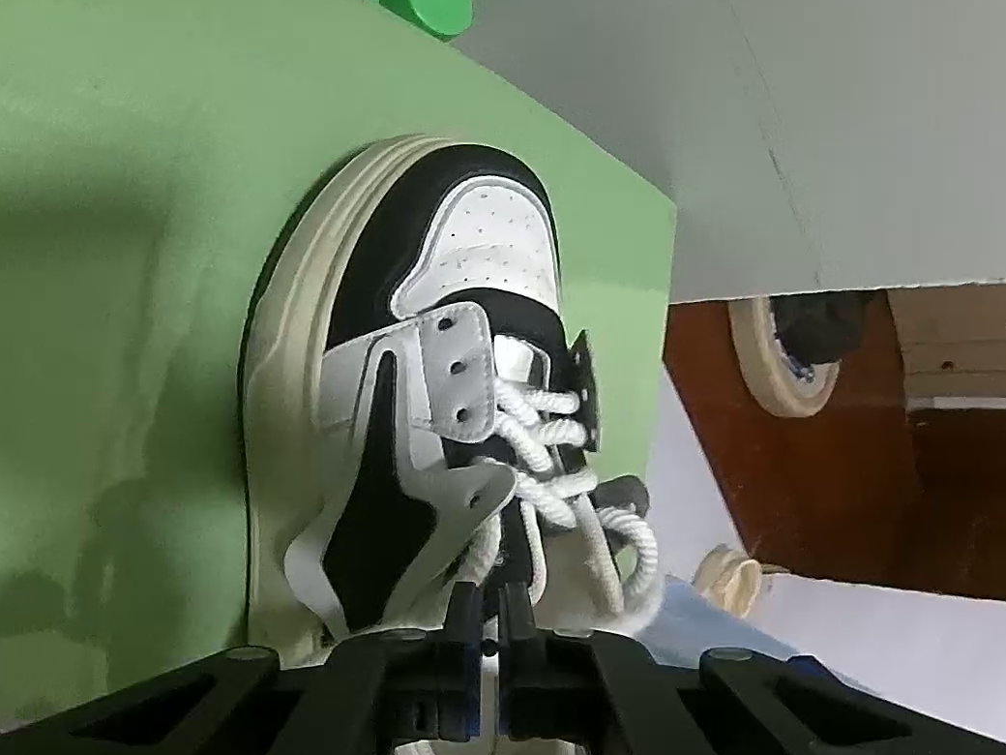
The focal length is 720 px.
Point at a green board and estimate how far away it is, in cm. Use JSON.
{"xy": [50, 119], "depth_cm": 19.4}
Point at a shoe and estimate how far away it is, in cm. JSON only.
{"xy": [416, 390], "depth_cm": 20.8}
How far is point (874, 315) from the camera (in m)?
1.703
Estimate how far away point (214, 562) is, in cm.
24.5
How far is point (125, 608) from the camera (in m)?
0.221
